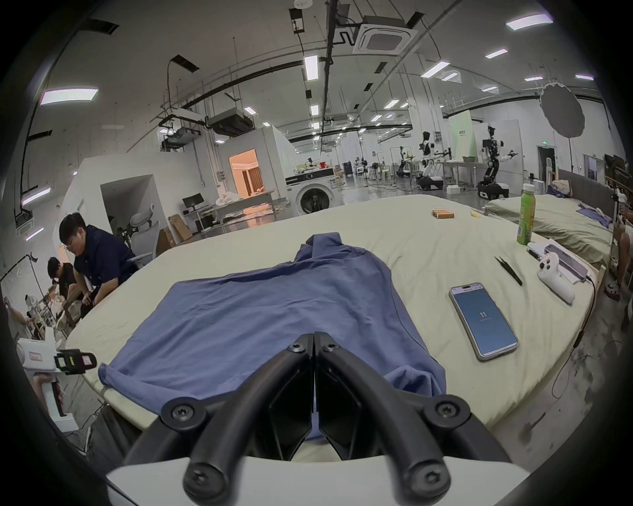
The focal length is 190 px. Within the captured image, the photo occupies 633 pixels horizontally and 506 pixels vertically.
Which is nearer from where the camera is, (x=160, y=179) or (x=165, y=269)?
(x=165, y=269)

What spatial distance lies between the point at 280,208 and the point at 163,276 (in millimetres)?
5368

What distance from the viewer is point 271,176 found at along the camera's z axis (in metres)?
6.508

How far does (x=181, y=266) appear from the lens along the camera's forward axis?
29.96 inches

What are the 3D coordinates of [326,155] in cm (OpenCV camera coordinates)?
(42.0, -435.3, 763.6)

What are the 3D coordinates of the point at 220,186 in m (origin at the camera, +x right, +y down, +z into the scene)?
(-3.604, -2.506, 6.140)

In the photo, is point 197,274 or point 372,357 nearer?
point 372,357

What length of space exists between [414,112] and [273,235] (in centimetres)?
751.2

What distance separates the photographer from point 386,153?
23.287ft

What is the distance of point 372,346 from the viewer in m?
0.231

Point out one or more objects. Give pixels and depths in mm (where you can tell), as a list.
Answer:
- white controller (554, 277)
- green bottle (526, 213)
- phone (482, 321)
- collar (324, 241): 543 mm
- shirt (260, 317): 346 mm

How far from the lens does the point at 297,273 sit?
470 mm

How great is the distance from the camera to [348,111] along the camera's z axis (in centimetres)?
717.6

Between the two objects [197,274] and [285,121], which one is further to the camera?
[285,121]

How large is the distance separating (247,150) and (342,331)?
7.524 metres

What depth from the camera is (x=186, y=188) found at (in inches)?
203.37

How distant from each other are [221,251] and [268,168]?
21.445ft

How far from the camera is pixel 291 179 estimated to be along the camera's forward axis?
2.074m
